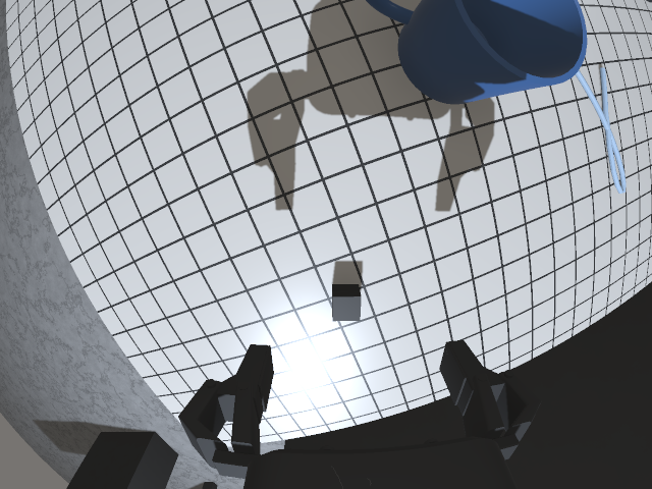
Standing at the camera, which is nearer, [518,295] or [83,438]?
[518,295]

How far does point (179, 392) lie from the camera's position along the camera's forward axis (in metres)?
0.26

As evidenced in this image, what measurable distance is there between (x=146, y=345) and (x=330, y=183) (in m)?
0.22

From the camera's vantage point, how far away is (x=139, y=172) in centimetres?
19.4

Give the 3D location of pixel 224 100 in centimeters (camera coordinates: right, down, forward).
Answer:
(-6.7, -9.5, 18.0)

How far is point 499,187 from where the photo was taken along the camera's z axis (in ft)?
0.65

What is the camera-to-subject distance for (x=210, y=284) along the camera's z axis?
0.22 meters

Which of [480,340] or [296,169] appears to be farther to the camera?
[480,340]

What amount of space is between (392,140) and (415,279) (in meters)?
0.10

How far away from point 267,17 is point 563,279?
0.32 m

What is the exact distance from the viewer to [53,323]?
118.7cm

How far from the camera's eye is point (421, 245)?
0.21 m

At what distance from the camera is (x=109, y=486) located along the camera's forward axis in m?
1.01

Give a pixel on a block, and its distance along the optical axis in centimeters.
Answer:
(345, 303), 20.4 centimeters

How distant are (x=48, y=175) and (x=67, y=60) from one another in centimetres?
10.3

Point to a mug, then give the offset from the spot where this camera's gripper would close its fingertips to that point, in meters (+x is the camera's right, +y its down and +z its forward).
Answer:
(470, 63), offset (0.043, -0.137, -0.049)

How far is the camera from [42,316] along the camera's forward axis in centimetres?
117.7

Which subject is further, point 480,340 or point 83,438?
point 83,438

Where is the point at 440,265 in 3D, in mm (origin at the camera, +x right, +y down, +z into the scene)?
(85, 15, 216)
